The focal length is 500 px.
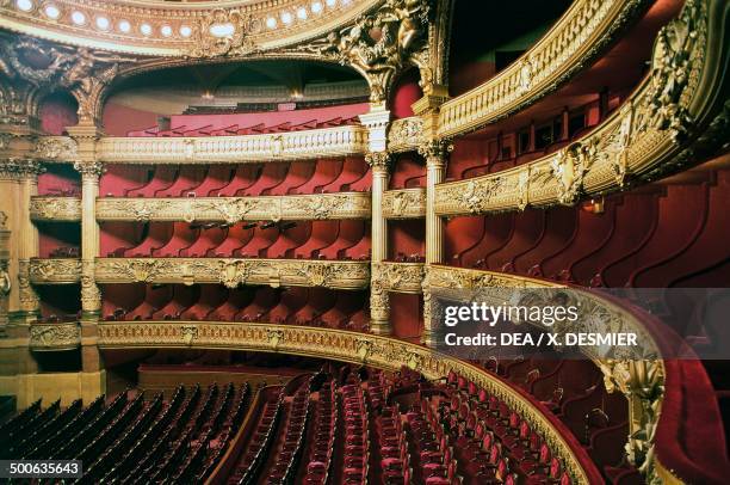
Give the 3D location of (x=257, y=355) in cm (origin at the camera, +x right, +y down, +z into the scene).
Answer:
(-303, 316, 1412)

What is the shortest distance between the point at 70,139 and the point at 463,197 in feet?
35.8

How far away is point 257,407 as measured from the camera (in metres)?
9.60

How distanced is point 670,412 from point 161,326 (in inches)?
516

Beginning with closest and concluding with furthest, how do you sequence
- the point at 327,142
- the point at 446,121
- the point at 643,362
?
the point at 643,362 < the point at 446,121 < the point at 327,142

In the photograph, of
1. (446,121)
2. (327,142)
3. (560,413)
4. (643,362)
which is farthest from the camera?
(327,142)

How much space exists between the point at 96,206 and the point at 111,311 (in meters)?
2.96

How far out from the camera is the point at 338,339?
1183 centimetres

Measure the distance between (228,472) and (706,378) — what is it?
643cm

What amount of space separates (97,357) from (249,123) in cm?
754

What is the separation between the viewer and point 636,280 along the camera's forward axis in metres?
4.54

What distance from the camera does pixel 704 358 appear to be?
3.36 meters

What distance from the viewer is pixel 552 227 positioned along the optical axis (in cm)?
809

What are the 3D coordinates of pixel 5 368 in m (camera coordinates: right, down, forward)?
(-9.15, 3.20, 12.80)

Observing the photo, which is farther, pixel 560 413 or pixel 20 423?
pixel 20 423

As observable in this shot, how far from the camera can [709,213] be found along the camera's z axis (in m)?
4.45

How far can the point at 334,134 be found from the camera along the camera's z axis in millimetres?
12023

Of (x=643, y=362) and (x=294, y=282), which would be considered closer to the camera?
(x=643, y=362)

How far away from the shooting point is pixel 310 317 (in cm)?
1324

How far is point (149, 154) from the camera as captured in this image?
13.4 metres

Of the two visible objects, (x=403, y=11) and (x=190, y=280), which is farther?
(x=190, y=280)

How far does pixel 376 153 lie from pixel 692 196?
714cm

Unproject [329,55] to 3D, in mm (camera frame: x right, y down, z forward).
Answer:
(-861, -4568, 12312)
